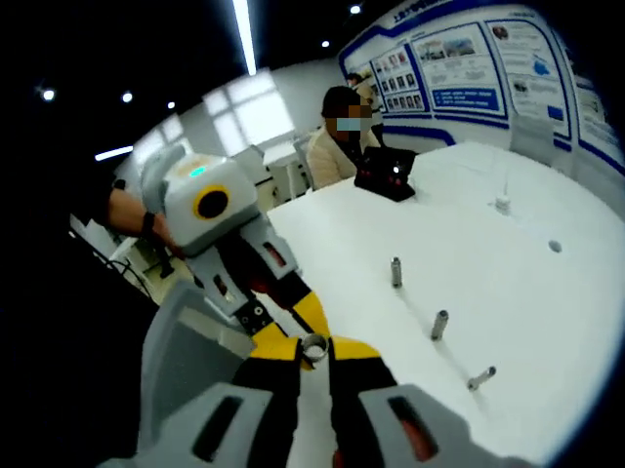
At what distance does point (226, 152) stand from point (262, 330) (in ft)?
14.753

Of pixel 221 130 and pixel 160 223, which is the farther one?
pixel 221 130

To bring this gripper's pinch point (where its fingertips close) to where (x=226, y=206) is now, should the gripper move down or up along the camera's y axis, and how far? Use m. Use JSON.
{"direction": "up", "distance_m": 0.087}

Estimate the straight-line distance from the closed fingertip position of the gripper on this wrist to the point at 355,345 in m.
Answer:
0.042

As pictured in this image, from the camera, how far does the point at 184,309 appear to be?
0.848 feet

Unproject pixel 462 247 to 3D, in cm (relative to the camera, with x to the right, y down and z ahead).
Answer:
(27.5, 1.0, 31.4)

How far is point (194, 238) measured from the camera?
0.431 feet

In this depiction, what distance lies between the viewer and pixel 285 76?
10.639 feet

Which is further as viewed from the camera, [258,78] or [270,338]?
[258,78]

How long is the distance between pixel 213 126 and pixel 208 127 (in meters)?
0.111

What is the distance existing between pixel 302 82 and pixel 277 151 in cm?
233.2

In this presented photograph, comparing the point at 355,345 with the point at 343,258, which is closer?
the point at 355,345

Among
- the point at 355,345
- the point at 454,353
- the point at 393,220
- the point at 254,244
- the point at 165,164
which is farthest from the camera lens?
the point at 393,220

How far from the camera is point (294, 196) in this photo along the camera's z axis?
80.80 inches

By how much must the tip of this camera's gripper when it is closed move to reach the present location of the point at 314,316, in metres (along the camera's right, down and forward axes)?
(-0.005, -0.008, 0.016)

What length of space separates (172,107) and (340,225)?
484.6 cm

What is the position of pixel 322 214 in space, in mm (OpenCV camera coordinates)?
(20, -80, 591)

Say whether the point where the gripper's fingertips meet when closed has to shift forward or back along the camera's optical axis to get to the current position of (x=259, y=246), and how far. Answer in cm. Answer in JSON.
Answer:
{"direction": "forward", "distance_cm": 3.6}

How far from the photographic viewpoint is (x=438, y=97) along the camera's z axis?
175.6cm

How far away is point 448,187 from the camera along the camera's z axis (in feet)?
1.609

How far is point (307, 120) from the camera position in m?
3.820

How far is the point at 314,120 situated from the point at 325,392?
180.79 inches

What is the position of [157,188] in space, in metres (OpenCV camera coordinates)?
(-0.110, -0.037, 0.108)

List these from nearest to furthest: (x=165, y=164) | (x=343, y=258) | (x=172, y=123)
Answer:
(x=165, y=164), (x=343, y=258), (x=172, y=123)

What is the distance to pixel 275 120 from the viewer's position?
3.677 m

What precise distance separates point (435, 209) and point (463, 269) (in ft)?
0.671

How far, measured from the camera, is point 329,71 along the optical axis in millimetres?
3350
